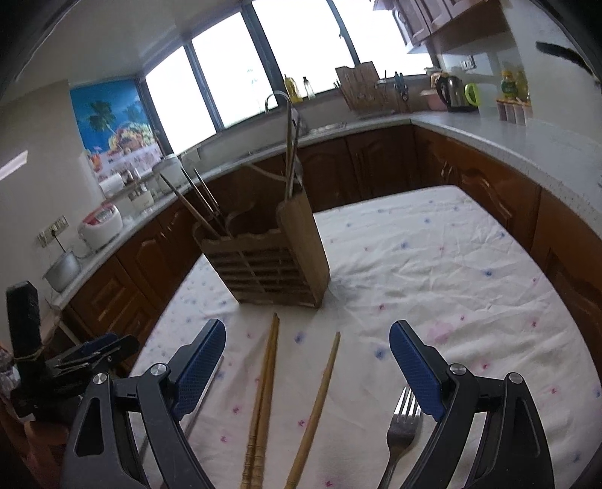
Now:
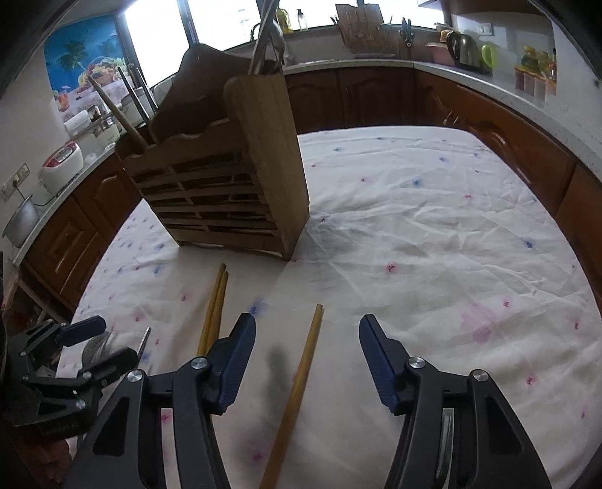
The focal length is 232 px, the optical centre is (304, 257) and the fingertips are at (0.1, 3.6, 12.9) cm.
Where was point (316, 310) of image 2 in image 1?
[336, 335]
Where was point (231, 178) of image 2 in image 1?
[279, 261]
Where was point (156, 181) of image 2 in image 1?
[227, 259]
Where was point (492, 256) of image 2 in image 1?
[456, 288]
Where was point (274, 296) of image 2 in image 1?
[310, 330]
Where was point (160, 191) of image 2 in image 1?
[229, 266]
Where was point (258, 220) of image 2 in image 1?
[298, 285]
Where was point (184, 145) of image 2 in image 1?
[252, 241]
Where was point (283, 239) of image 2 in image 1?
[314, 295]
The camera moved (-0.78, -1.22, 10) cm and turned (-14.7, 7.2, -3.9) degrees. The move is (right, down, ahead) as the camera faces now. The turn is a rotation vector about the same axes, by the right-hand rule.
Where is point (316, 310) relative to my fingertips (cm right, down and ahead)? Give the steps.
Same point in image 1: (336, 335)
Lens distortion: too large to triangulate
Depth by eye: about 14.0 cm
Right of the camera = (x - centre x) * depth / focal length = (316 - 304) * 14.0 / 232 = 0.7 cm
Down from the camera = (y - centre y) * depth / focal length = (310 - 257) * 14.0 / 232 = 3.2 cm
From the fingertips = (right, down, depth) - fingertips = (0.7, 3.2, 14.0) - (0.1, 3.6, 12.9) = (0.6, -0.4, 1.1) cm
Between the fingers? maybe
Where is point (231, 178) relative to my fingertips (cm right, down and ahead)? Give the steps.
Same point in image 1: (279, 261)
Lens distortion: too large to triangulate
Depth by eye: about 12.5 cm
Right of the camera: about -4.2 cm
Down from the camera: about -4.6 cm
From the fingertips = (right, down, depth) - fingertips = (-4.2, -4.6, 12.5) - (0.1, 3.6, 12.9) = (-4.3, -8.2, -0.4) cm
Between the fingers? no
